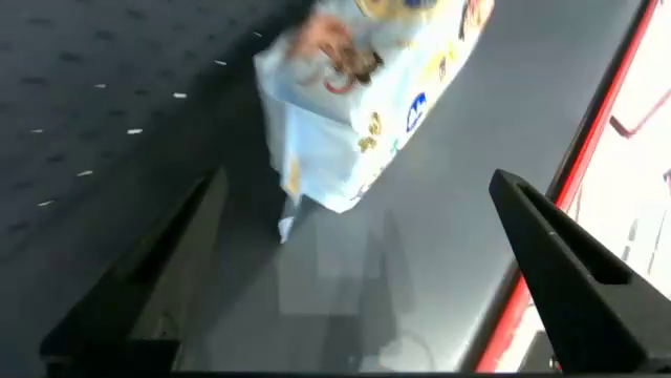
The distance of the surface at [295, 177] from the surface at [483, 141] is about 0.169 metres.
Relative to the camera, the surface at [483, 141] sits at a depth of 0.275 metres.
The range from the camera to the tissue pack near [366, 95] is 0.175 metres.
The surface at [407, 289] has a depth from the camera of 0.223 metres.
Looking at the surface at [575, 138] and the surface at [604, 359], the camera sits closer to the surface at [604, 359].
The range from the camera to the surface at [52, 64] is 0.217 metres.
